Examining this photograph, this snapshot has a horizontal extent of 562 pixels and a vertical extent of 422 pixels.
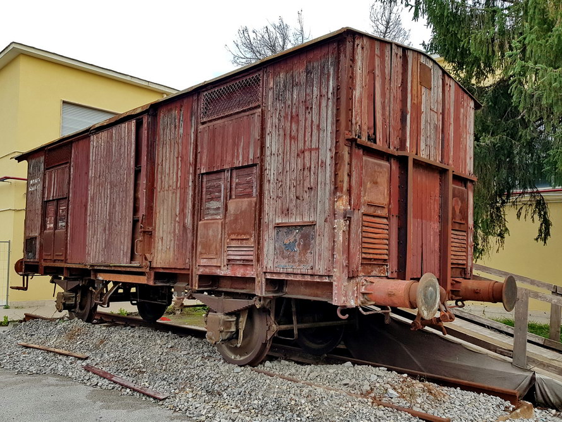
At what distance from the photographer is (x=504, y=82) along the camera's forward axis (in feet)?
32.7

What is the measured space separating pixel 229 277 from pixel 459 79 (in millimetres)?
6794

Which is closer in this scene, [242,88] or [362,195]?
[362,195]

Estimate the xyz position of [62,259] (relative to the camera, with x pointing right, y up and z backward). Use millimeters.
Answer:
(-4772, -1051, -10472)

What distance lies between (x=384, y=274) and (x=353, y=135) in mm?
1681

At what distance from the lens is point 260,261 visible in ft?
20.4

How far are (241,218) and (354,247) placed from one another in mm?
1854

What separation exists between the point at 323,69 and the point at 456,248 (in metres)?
3.28

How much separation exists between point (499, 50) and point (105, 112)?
12.8 metres

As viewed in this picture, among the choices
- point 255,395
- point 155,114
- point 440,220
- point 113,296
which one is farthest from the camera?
point 113,296

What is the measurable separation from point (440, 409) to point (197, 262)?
3815 millimetres

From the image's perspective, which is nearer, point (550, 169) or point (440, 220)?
point (440, 220)

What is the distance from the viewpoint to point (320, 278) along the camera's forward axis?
18.0 feet

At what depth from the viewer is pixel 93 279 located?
9587mm

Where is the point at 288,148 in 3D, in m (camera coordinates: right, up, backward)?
(0.09, 0.78, -6.04)

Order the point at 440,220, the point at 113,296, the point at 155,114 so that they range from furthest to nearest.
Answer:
the point at 113,296 > the point at 155,114 > the point at 440,220

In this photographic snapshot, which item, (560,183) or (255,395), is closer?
(255,395)

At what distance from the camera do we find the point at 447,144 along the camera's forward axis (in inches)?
276

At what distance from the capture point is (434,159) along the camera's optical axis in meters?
6.69

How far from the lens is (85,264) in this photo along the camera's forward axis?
966cm

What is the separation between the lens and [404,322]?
7.52 meters

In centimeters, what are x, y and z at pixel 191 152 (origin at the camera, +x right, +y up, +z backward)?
(-140, 91, -748)

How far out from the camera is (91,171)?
383 inches
